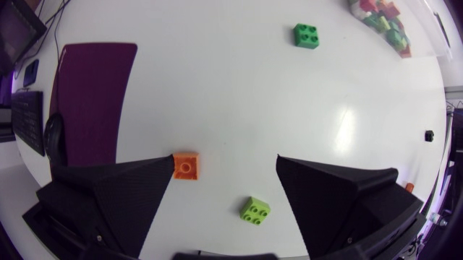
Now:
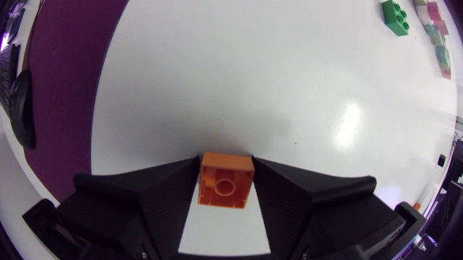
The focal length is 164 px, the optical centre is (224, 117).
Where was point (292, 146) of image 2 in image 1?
[223, 145]
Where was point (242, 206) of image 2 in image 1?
[196, 178]
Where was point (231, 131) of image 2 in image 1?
[188, 141]
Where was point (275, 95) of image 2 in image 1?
[207, 119]
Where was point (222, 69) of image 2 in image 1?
[179, 111]
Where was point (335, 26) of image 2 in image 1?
[241, 69]
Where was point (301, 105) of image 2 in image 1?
[223, 122]
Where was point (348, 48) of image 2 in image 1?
[253, 80]
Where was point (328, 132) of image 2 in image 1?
[246, 134]
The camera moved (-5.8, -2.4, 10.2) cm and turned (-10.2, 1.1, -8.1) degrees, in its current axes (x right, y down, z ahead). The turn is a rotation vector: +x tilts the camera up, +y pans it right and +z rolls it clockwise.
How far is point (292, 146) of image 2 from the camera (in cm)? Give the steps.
Match in image 1: (223, 145)
Lens distortion: too large to triangulate
Depth ≈ 11.2 cm
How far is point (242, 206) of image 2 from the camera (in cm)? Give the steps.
Match in image 1: (196, 178)
Lens distortion: too large to triangulate
Depth ≈ 9.8 cm
